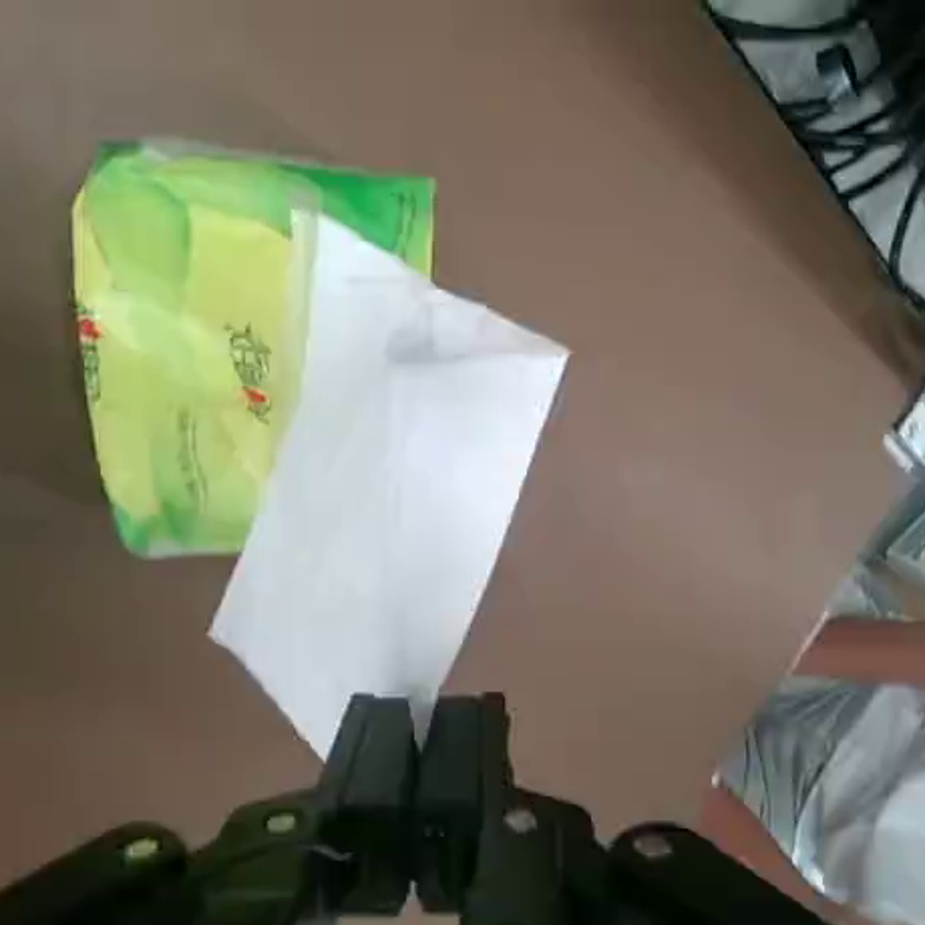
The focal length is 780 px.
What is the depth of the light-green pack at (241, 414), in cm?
24.2
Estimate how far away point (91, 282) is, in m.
0.232
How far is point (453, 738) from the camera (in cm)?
12.9
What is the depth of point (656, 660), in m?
0.470
